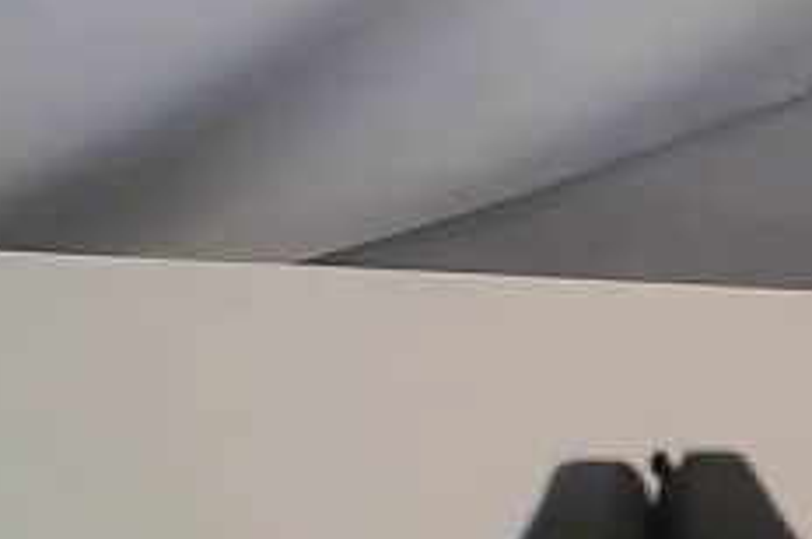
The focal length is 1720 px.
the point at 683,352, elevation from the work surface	0.0 centimetres
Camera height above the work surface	29.8 centimetres
